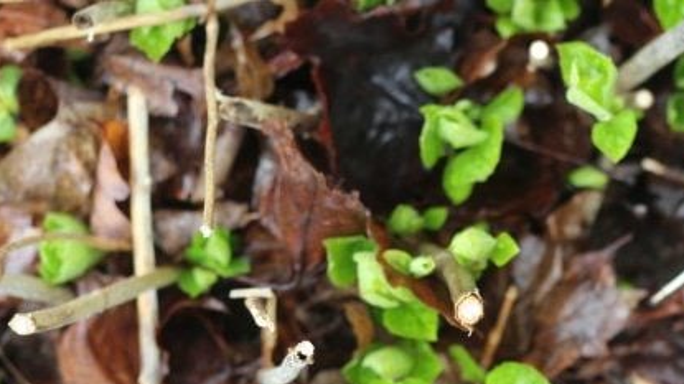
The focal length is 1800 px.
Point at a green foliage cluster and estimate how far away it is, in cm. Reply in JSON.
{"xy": [467, 139], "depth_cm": 56.8}
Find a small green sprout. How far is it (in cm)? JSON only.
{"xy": [599, 98], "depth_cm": 54.8}
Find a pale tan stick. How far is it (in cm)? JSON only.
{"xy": [144, 269], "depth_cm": 59.2}
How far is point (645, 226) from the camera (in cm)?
62.0
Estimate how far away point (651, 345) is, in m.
0.625
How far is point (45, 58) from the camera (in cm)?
60.9
